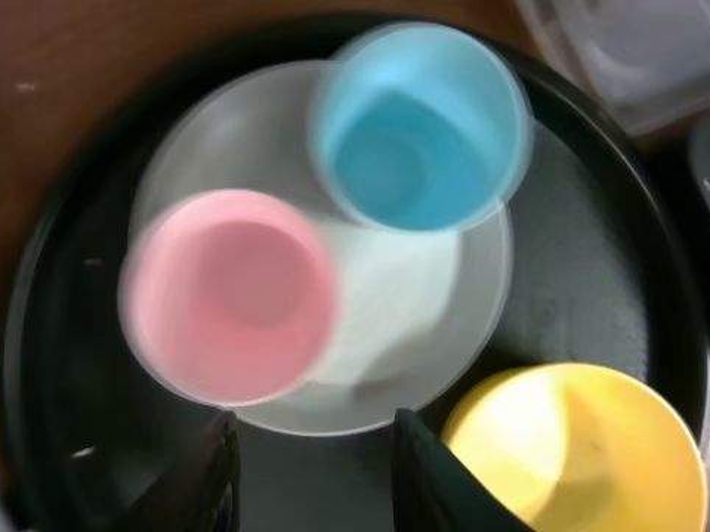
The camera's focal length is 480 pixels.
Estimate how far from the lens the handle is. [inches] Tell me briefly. This photo doesn't show any handle.
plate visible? yes
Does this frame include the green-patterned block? no
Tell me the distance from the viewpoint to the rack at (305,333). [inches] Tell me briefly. This image doesn't seem to have a rack in it.
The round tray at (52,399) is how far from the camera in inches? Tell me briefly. About 9.7 in from the camera.
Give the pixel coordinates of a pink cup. (232,293)
